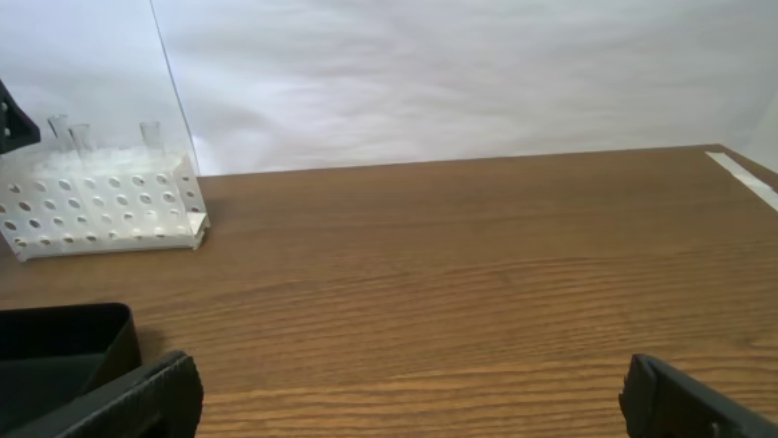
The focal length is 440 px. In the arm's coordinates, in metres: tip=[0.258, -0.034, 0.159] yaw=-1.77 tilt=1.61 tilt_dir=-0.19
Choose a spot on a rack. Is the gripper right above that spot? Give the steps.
Rack: at (99, 201)
Spot straight below the gripper: below the picture
Offset right in the picture ≈ -0.326 m
Offset up in the picture ≈ 0.288 m
Picture right, in the arm's axes = (cos(yaw), sin(yaw)) = (cos(-1.77), sin(-1.77)) = (-0.198, -0.980)
Picture up, in the arm's axes = (-sin(yaw), cos(yaw)) = (0.980, -0.198)
Move = offset right * picture right + offset up * picture up = -0.326 * (-0.198, -0.980) + 0.288 * (0.980, -0.198) = (0.347, 0.262) m
New position = tip + move = (0.258, -0.034) + (0.347, 0.262) = (0.605, 0.228) m
Distance to move = sqrt(0.347^2 + 0.262^2) = 0.435 m
Lined up (within 0.02 m)? 0.435 >= 0.02, so no
